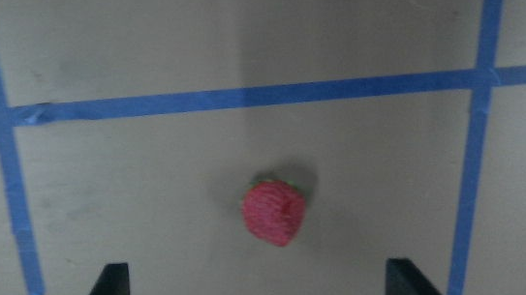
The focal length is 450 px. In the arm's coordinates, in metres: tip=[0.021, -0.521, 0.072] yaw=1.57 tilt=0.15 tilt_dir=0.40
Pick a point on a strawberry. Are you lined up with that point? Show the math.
Strawberry: pixel (272, 205)
Going straight down, the gripper lands at: (238, 198)
Offset right in the image ≈ 0.014 m
Offset up in the image ≈ 0.001 m
Image right, in the arm's axes = (cos(yaw), sin(yaw)) = (cos(1.57), sin(1.57)) = (0.001, 1.000)
Image up, in the arm's axes = (-sin(yaw), cos(yaw)) = (-1.000, 0.001)
Move = offset right * image right + offset up * image up = 0.014 * (0.001, 1.000) + 0.001 * (-1.000, 0.001) = (-0.001, 0.014) m
Goal = tip + move = (0.021, -0.521) + (-0.001, 0.014) = (0.020, -0.507) m
Distance to move = sqrt((-0.001)^2 + 0.014^2) = 0.014 m
Lined up (within 0.02 m)? 0.014 < 0.02, so yes
